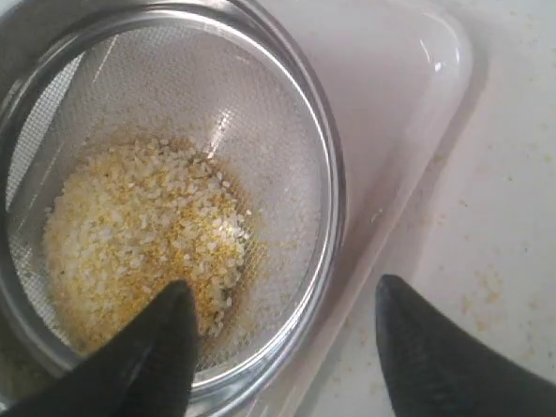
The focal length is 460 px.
Point (406,53) has a depth from the camera of 0.218 meters.
The range from the camera to point (342,56) is 0.226 meters.
Looking at point (402,372) and point (39,37), the camera sits closer to point (402,372).
Point (252,396) appears at a camera distance of 0.198 meters.
